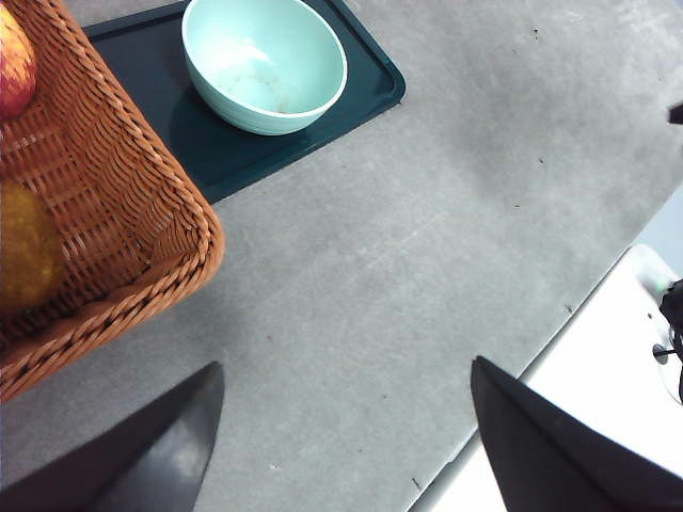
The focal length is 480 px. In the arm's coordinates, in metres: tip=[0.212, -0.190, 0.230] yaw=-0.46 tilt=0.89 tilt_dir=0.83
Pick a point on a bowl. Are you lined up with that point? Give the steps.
Bowl: pixel (267, 61)
Going straight down, the gripper lands at: (242, 456)
Error right in the image ≈ -0.014 m (as if seen from straight overhead; perspective puts the point's pixel right of the landing spot)
Error up in the image ≈ 0.309 m
Image right, in the arm's axes = (cos(yaw), sin(yaw)) = (cos(-0.46), sin(-0.46)) = (0.896, -0.444)
Image up, in the arm's axes = (-sin(yaw), cos(yaw)) = (0.444, 0.896)
Move = error right · image right + error up · image up = -0.014 · (0.896, -0.444) + 0.309 · (0.444, 0.896) = (0.125, 0.283) m
Goal = tip + move = (0.212, -0.190) + (0.125, 0.283) = (0.337, 0.093) m
Length of the move = √(0.125² + 0.283²) = 0.309 m
Lined up (within 0.02 m)? 0.309 ≥ 0.02, so no
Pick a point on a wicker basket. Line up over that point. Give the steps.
Wicker basket: pixel (141, 232)
Going straight down, the gripper lands at: (242, 456)
Error right in the image ≈ -0.080 m
Error up in the image ≈ 0.128 m
Image right, in the arm's axes = (cos(yaw), sin(yaw)) = (cos(-0.46), sin(-0.46)) = (0.896, -0.444)
Image up, in the arm's axes = (-sin(yaw), cos(yaw)) = (0.444, 0.896)
Move = error right · image right + error up · image up = -0.080 · (0.896, -0.444) + 0.128 · (0.444, 0.896) = (-0.015, 0.150) m
Goal = tip + move = (0.212, -0.190) + (-0.015, 0.150) = (0.197, -0.040) m
Length of the move = √((-0.015)² + 0.150²) = 0.151 m
Lined up to begin with (within 0.02 m)? 0.151 ≥ 0.02, so no
